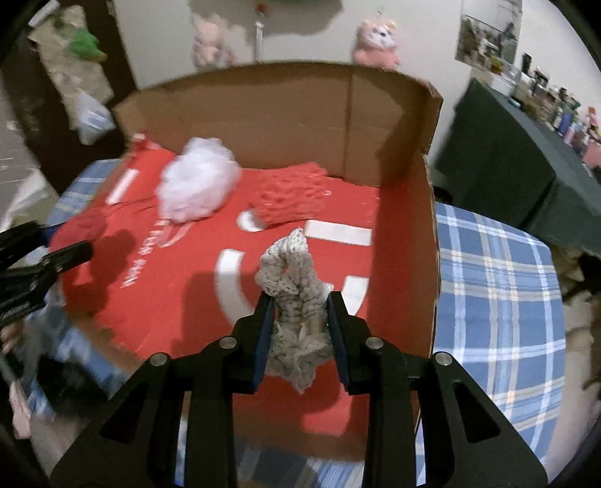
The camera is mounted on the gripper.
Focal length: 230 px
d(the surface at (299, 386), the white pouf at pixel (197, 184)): 0.188 meters
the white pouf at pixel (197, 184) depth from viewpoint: 0.200 meters
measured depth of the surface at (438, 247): 0.124 meters
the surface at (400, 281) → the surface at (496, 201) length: 0.644 meters
